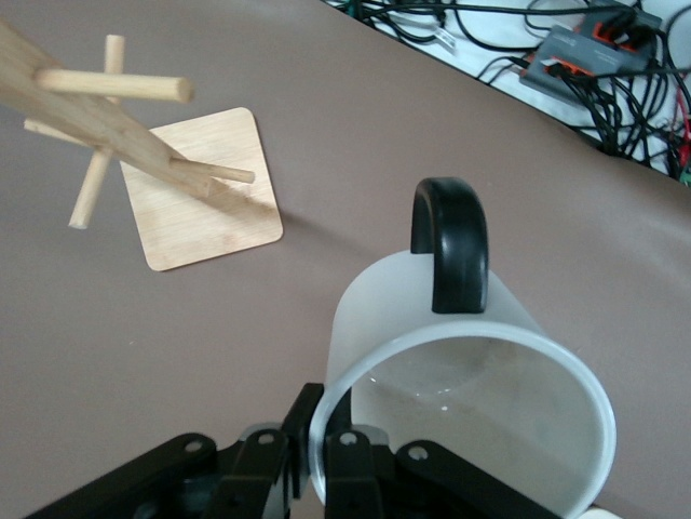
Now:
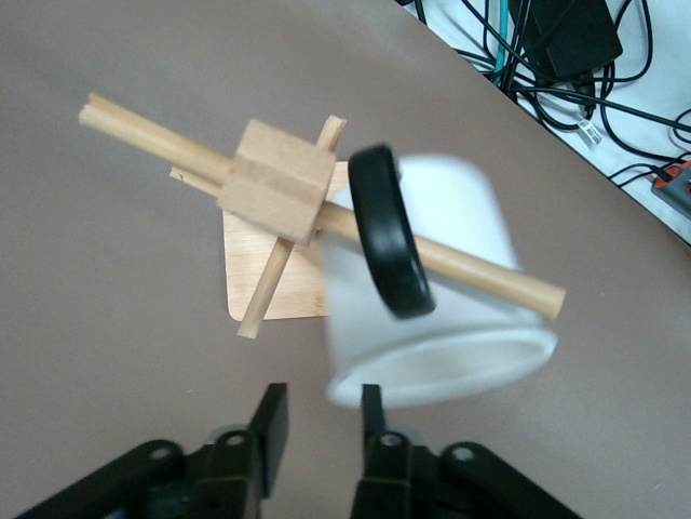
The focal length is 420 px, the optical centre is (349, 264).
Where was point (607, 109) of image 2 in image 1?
[460, 13]
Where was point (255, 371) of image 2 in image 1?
[184, 314]
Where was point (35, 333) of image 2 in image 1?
out of view
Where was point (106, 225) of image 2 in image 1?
[26, 210]
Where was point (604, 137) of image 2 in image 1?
[462, 41]
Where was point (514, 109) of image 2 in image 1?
[371, 33]
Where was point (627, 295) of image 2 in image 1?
[516, 182]
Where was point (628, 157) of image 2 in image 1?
[491, 55]
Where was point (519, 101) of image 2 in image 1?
[377, 25]
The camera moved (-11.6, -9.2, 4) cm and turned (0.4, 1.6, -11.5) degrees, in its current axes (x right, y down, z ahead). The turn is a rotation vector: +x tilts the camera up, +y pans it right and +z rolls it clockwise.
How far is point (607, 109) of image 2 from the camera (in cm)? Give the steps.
In image 1: (460, 13)
Lens distortion: small
Without the rotation = (460, 13) rotated by (-0.4, -1.6, 11.5) degrees = (494, 45)
Shift in x = 494 − 607 = -113 px
Pixels from centre = 494 − 349 = 145 px
Depth = (focal length × move right − pixels from centre × move ahead) / shift = (420 × (-11.6) − 145 × 4) / (-113) = (-4872 − 580) / (-113) = -5452 / (-113) = 48.2 cm
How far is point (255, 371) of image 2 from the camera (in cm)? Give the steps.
In image 1: (184, 314)
Lens distortion: small
Without the rotation = (184, 314) rotated by (-0.4, -1.6, 11.5) degrees = (163, 282)
Shift in x = 163 − 255 = -92 px
Pixels from centre = 163 − 349 = -186 px
Depth = (focal length × move right − pixels from centre × move ahead) / shift = (420 × (-11.6) − (-186) × 4) / (-92) = (-4872 − (-744)) / (-92) = -4128 / (-92) = 44.9 cm
